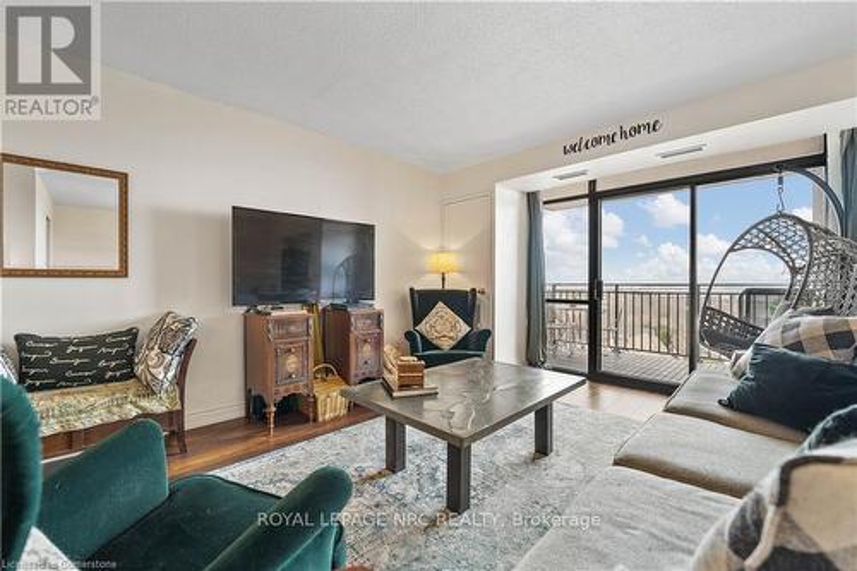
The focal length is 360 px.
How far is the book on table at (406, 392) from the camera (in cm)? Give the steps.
Edge pixels: (380, 383), (438, 394)
True size ≈ 31.0 cm
Size in pixels = √((438 - 380)² + (394 - 383)²) = 59 px
Depth = focal length × true size / size in pixels = 360 × 31.0 / 59 = 189.2 cm
